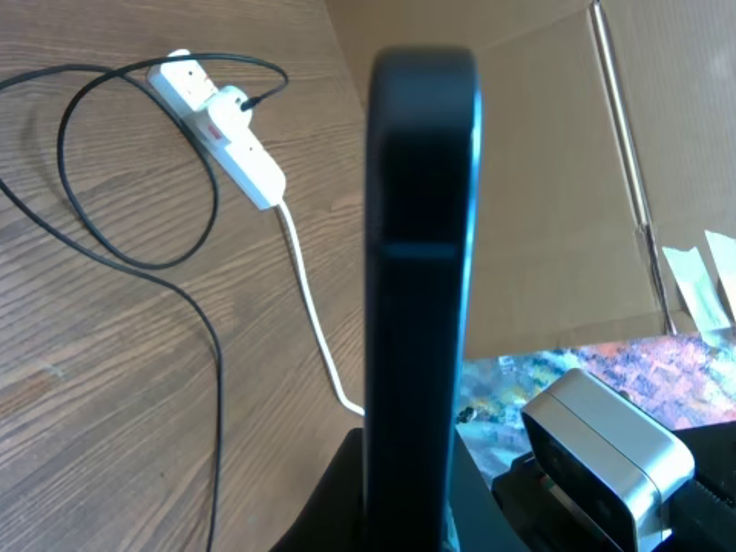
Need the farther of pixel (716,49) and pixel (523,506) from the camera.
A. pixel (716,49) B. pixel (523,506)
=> A
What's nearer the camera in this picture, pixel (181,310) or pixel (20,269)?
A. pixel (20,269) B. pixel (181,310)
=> A
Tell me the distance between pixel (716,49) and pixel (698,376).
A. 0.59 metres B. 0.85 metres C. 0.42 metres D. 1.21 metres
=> A
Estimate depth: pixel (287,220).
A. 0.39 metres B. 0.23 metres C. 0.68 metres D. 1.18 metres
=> C
